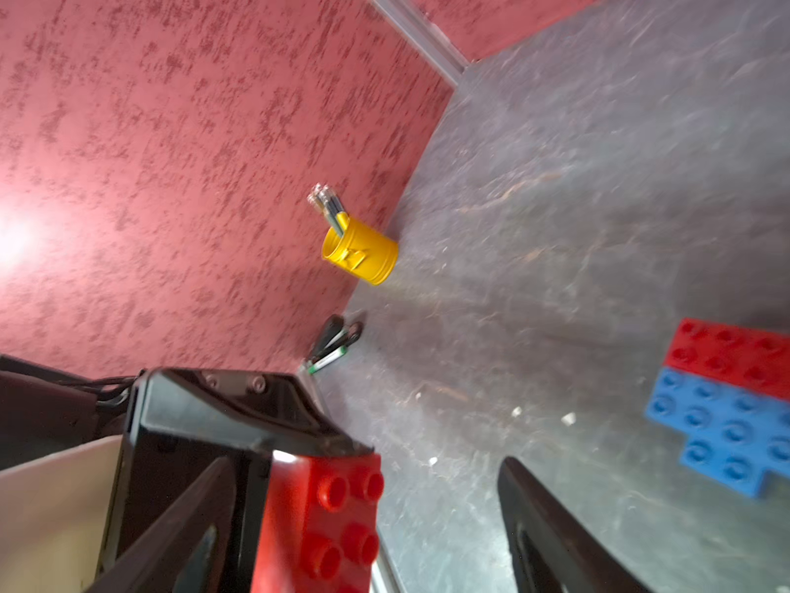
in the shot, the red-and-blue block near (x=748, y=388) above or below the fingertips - above
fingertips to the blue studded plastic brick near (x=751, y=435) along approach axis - 0.060 m
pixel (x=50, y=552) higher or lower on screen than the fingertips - lower
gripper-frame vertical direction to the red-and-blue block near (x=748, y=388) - down
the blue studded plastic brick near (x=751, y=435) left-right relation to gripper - right
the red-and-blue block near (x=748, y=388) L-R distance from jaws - 0.203 m to the right
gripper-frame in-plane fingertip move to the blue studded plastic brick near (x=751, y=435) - 0.197 m to the right; 0.050 m down
